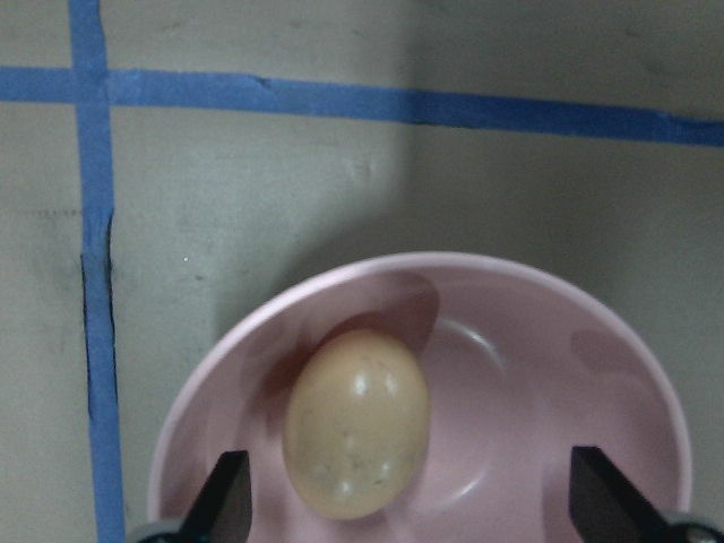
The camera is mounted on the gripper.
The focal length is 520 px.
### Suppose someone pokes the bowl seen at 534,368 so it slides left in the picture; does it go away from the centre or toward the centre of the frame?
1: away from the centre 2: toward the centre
2: toward the centre

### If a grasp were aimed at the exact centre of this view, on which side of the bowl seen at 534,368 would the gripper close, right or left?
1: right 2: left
2: left

